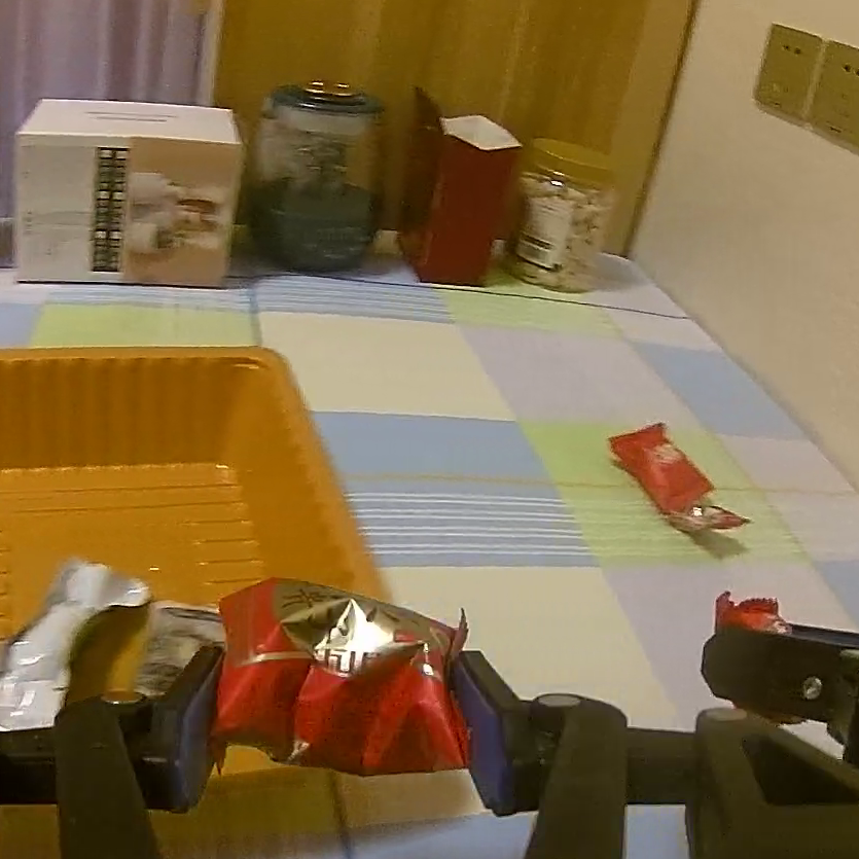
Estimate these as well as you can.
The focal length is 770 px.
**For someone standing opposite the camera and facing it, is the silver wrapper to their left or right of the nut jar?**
right

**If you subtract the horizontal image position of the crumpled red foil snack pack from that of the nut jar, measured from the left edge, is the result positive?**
yes

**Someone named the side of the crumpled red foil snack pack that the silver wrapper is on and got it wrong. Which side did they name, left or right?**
right

